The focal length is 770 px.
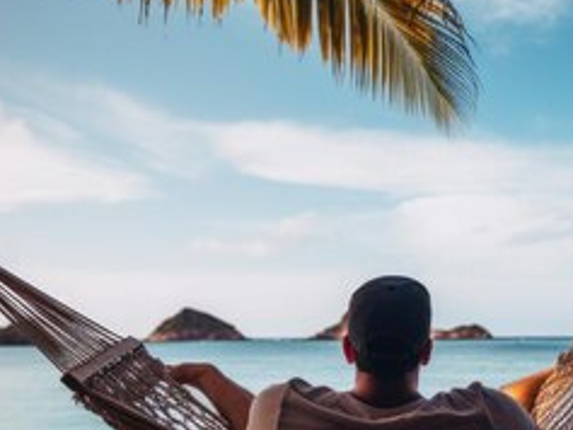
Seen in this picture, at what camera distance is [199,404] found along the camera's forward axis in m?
1.88

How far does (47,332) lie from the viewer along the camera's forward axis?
6.07 ft

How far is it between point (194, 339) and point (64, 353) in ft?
245

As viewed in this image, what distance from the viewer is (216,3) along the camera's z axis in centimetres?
295

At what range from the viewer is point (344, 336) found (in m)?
1.40

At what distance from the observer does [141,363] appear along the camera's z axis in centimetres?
195

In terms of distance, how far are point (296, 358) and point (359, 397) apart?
146ft

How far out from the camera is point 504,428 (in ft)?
4.33

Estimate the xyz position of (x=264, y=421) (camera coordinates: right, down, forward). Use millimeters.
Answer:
(-35, 371, 1381)

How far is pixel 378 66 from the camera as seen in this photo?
3.05 metres

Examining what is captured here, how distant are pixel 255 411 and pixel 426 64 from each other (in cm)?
203

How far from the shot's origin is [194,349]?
208 feet

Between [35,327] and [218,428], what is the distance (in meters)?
0.48

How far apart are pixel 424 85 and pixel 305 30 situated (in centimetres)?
54

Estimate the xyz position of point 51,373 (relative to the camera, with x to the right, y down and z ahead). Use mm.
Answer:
(-9555, 6597, 33086)

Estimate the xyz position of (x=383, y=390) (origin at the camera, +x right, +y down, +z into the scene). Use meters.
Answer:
(0.17, 0.31, 1.33)

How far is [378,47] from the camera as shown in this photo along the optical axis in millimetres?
3029

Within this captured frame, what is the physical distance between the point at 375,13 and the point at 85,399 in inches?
80.1

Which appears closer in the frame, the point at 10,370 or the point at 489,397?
the point at 489,397
